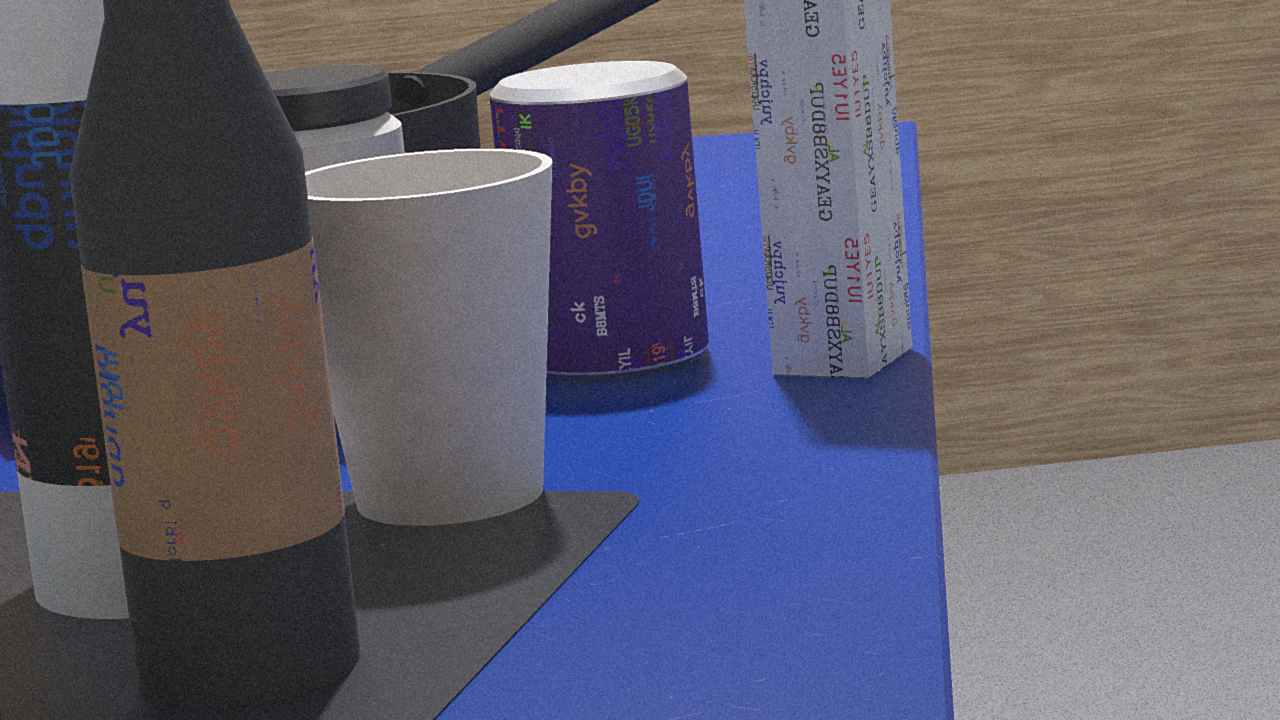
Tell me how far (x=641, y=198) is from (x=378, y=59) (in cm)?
248.3

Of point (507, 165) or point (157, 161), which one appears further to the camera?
point (507, 165)

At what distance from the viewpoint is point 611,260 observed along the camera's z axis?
1.015 meters

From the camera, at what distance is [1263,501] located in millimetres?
3415

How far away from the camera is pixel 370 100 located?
3.196 ft

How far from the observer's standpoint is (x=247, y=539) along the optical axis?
2.336ft

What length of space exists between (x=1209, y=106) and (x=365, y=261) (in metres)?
2.859

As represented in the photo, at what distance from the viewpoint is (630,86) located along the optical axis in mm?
1007

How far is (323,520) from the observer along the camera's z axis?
2.383ft

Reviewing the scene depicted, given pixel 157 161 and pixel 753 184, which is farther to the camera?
pixel 753 184

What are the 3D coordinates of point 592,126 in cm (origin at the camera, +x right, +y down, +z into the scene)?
(-1.7, -8.4, 100.4)

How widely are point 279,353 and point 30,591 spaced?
0.171m

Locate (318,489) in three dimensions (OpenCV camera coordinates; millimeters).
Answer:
(-84, 34, 724)

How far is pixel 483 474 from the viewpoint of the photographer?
86.3 centimetres

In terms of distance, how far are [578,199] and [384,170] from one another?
0.120 metres

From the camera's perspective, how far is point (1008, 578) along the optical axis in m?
3.213

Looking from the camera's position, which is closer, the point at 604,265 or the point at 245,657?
the point at 245,657

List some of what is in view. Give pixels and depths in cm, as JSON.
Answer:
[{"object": "cup", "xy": [437, 328], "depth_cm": 84.3}]
